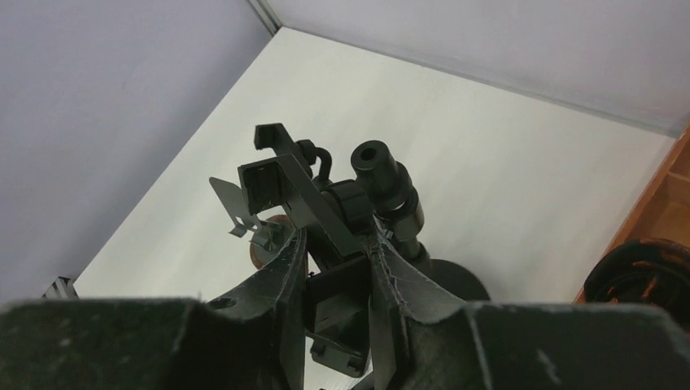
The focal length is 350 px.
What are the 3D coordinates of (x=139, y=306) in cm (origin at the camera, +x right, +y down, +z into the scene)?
(-2.0, 1.1, 3.4)

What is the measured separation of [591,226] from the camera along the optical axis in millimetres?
384

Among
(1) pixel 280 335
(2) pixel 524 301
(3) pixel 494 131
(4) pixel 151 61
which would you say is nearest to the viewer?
(1) pixel 280 335

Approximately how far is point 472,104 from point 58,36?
2.176 feet

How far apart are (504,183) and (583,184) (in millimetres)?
84

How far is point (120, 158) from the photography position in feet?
2.363

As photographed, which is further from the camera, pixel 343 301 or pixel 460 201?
pixel 460 201

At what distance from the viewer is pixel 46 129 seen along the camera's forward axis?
0.609 meters

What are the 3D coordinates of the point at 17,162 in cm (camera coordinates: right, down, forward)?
(-56.2, -5.8, 60.1)

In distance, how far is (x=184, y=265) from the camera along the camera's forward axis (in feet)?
1.986

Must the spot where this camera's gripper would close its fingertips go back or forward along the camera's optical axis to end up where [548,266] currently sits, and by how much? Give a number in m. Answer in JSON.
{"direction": "forward", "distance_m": 0.235}

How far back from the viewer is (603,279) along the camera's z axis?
308mm

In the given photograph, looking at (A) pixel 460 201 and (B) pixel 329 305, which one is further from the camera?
(A) pixel 460 201

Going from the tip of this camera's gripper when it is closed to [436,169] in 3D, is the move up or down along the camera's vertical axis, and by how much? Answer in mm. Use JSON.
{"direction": "up", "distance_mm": 54}

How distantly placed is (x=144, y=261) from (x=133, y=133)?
26.5cm

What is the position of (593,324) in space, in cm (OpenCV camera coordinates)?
(2.4, 1.2, 3.3)

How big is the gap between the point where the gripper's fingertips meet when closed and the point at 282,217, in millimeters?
416

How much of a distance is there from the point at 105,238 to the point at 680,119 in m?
0.993

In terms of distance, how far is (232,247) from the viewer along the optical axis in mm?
578

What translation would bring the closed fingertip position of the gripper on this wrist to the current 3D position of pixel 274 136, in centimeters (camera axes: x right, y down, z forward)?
(-6.2, -7.3, 17.8)

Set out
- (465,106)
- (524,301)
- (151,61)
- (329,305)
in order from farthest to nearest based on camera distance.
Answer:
(151,61) → (465,106) → (524,301) → (329,305)

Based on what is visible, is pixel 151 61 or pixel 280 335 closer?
pixel 280 335

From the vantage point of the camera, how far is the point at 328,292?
0.114m

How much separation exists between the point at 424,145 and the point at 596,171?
8.34 inches

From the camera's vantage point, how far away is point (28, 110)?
0.581m

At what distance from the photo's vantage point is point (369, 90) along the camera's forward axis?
1.972 feet

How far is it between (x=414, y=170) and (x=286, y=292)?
1.445ft
